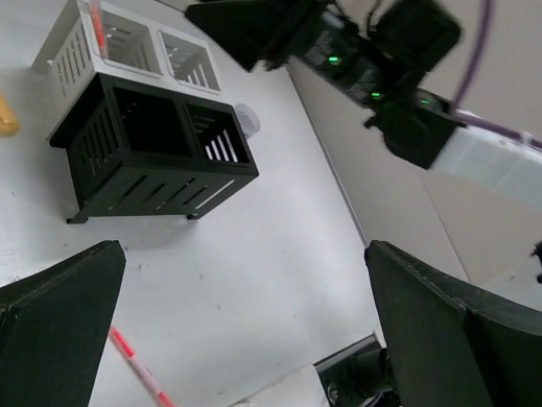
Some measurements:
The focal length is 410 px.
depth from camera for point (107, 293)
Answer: 0.13 m
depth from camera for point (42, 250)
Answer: 0.41 m
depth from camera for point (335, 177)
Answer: 0.95 m
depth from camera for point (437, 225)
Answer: 0.88 m
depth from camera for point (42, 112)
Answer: 0.48 m
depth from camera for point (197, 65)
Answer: 0.56 m
